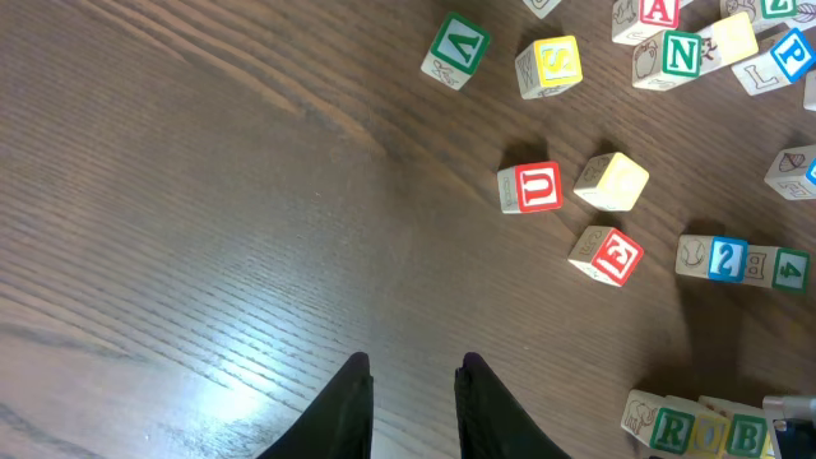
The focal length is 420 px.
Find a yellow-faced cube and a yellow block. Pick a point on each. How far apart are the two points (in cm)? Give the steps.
Yellow-faced cube: at (613, 179), depth ≈ 27.2 cm
Yellow block: at (556, 50), depth ≈ 26.3 cm
Gap across the image ≈ 9.1 cm
Depth gap = 27.2 - 26.3 = 0.9 cm
Straight-line distance = √(gap across the image² + depth gap²) = √(9.1² + 0.9²) = 9.1 cm
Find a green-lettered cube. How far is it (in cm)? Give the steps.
Position in the image: (463, 38)
Opposite edges: (435, 41), (478, 63)
Apparent size = √((478 - 435)² + (63 - 41)²) = 48 px
Physical size ≈ 3.0 cm
Depth = focal length × physical size / apparent size = 420 × 3.0 / 48 = 26.2 cm
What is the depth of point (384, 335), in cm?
28.2
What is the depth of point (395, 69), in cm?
27.8
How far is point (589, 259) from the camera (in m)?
0.275
